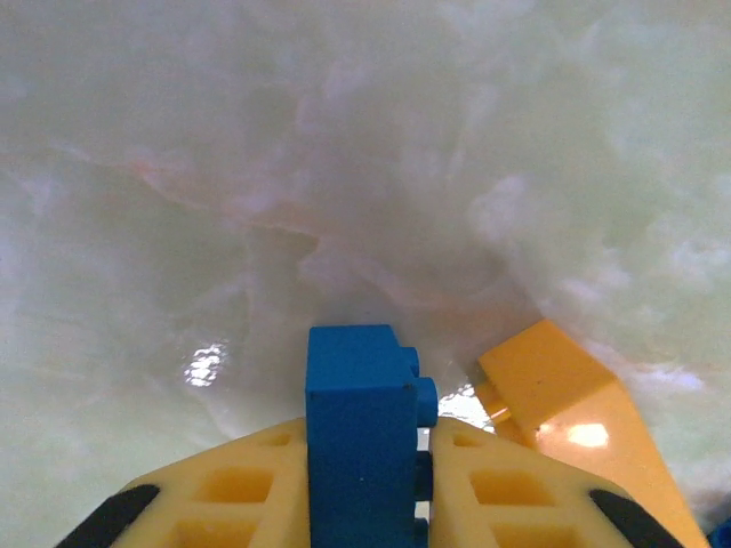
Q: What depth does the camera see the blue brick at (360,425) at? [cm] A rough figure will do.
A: 8 centimetres
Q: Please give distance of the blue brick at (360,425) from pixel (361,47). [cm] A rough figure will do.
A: 7 centimetres
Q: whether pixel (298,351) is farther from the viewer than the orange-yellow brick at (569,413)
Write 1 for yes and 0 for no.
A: 1
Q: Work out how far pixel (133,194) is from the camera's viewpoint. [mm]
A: 99 millimetres
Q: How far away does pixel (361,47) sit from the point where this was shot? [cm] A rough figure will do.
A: 9 centimetres
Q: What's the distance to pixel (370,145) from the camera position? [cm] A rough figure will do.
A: 10 centimetres
